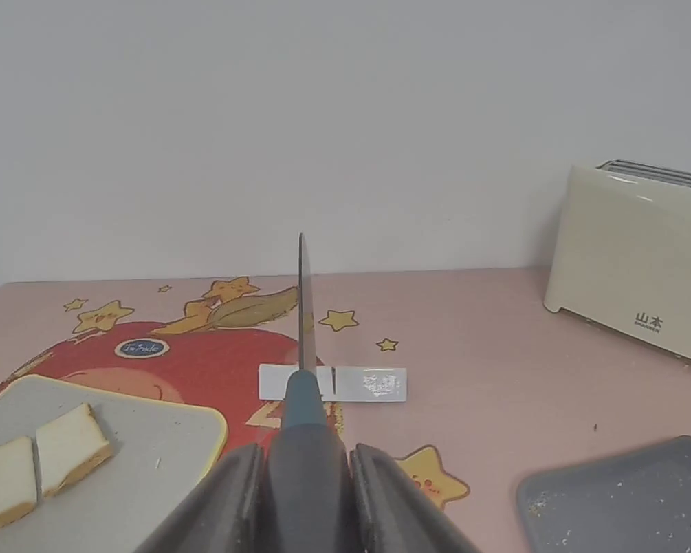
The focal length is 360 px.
Input: Say the depth of pixel column 9, row 162. Answer in metres. Roughly is fine. Answer in a sentence.
Output: Seen from the camera, pixel column 9, row 162 lies at a depth of 0.42 m.
Input: Which is nearer in depth, pixel column 148, row 221 or pixel column 275, row 52? Answer in a sentence.
Output: Looking at pixel column 148, row 221 and pixel column 275, row 52, what sits nearer the lens is pixel column 275, row 52.
Input: how much further is pixel column 355, row 81 than pixel column 311, row 546 from the cam
Answer in metres. Roughly is fine. Answer in a sentence.
Output: Along the viewing axis, pixel column 355, row 81 lies beyond pixel column 311, row 546 by 0.32 m.
